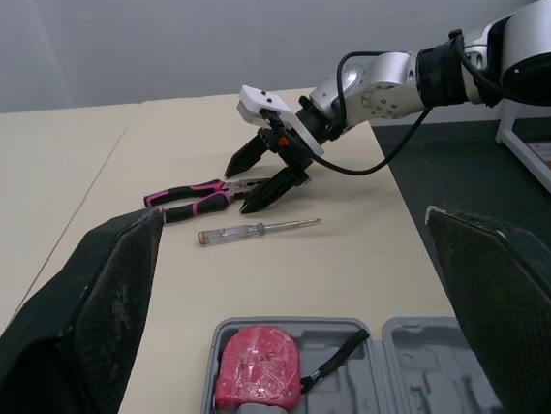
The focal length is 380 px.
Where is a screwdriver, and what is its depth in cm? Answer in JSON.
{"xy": [233, 234], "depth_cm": 39.9}
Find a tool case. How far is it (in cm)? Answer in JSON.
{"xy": [422, 369], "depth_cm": 26.8}
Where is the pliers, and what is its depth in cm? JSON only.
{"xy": [220, 193], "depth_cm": 44.3}
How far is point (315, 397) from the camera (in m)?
0.263
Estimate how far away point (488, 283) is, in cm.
7.6
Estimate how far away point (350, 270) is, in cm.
35.7
